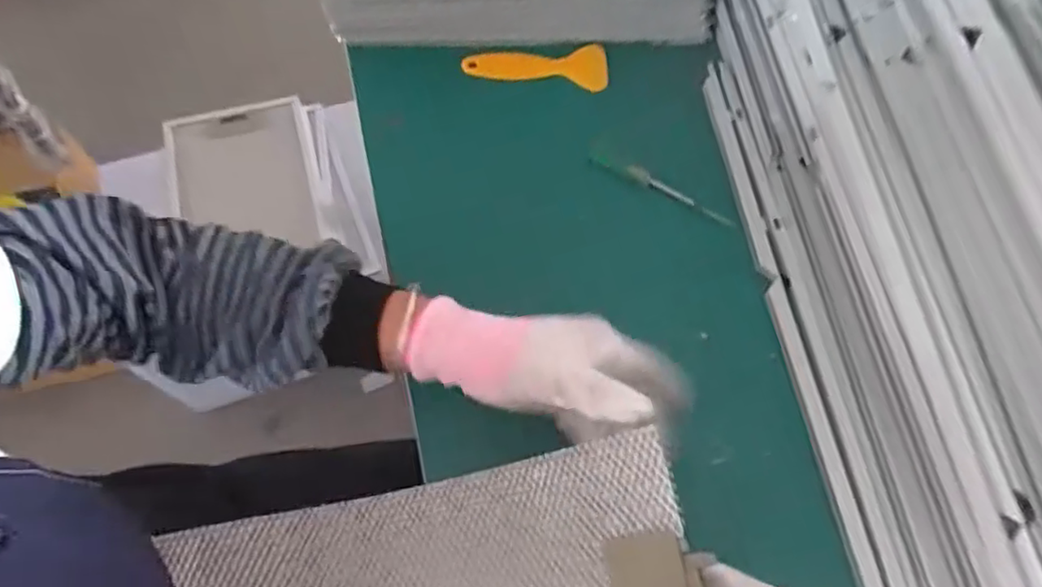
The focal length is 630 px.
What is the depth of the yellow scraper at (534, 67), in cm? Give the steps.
Endpoints: (465, 73), (607, 62)
Actual size ≈ 12.6 cm
Size in the image = √((607 - 465)² + (73 - 62)²) = 142 px
Depth = focal length × actual size / size in the image = 630 × 12.6 / 142 = 55.9 cm
